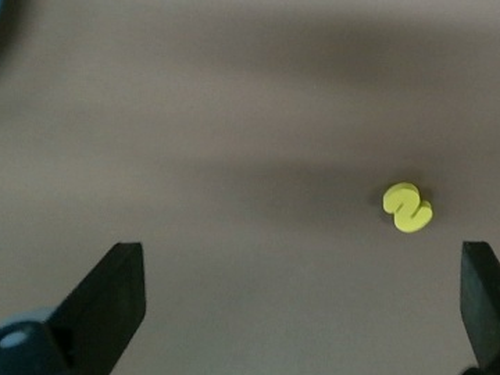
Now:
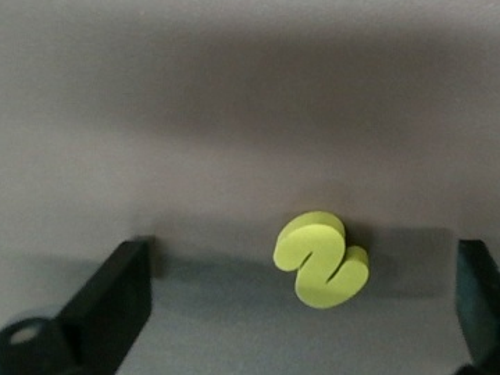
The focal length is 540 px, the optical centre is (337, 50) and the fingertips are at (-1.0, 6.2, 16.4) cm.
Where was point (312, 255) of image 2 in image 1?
[403, 205]
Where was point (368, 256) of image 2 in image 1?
[431, 205]
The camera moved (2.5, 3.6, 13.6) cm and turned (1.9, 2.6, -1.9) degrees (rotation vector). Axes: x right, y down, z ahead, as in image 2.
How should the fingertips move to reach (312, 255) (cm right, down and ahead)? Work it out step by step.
Match in image 1: (403, 205)
Lens distortion: small
Corrected for the turn = (403, 205) rotated by (-1.9, -2.6, 1.9) degrees = (373, 226)
Parallax in x = 373 - 312 = 61 px
Pixels from centre = 373 - 337 = 36 px
Depth = (focal length * move right - pixels from centre * move ahead) / parallax = (540 * 2.5 - 36 * 13.6) / 61 = (1350 - 489.6) / 61 = 860.4 / 61 = 14.1 cm
Right of the camera = (x - centre x) * depth / focal length = (312 - 337) * 14.1 / 540 = -0.7 cm
Down from the camera = (y - centre y) * depth / focal length = (255 - 50) * 14.1 / 540 = 5.4 cm
Offset = (right, down, depth) - fingertips = (-0.7, 5.4, 14.1) - (-1.0, 6.2, 16.4) = (0.3, -0.8, -2.3) cm
Between the fingers? maybe
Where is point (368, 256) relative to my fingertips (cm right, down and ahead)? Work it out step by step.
Match in image 1: (431, 205)
Lens distortion: small
Corrected for the turn = (431, 205) rotated by (-1.9, -2.6, 1.9) degrees = (401, 226)
Parallax in x = 401 - 368 = 33 px
Pixels from centre = 401 - 337 = 64 px
Depth = (focal length * move right - pixels from centre * move ahead) / parallax = (540 * 2.5 - 64 * 13.6) / 33 = (1350 - 870.4) / 33 = 479.6 / 33 = 14.5 cm
Right of the camera = (x - centre x) * depth / focal length = (368 - 337) * 14.5 / 540 = 0.8 cm
Down from the camera = (y - centre y) * depth / focal length = (256 - 50) * 14.5 / 540 = 5.5 cm
Offset = (right, down, depth) - fingertips = (0.8, 5.5, 14.5) - (-1.0, 6.2, 16.4) = (1.8, -0.7, -1.9) cm
Between the fingers? yes
